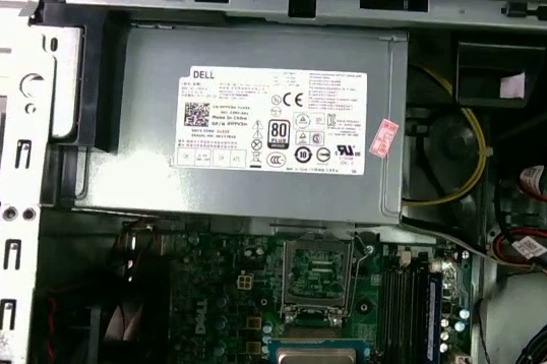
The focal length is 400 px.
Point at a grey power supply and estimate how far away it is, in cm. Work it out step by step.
Pixel: (249, 120)
Edges: (238, 215), (248, 27)
Size in pixels = sqrt((248 - 238)^2 + (215 - 27)^2) = 188 px
True size: about 7.8 cm
Depth = focal length * true size / size in pixels = 400 * 7.8 / 188 = 16.6 cm
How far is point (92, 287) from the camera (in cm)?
18.6
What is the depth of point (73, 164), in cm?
16.1
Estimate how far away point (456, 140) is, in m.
0.319
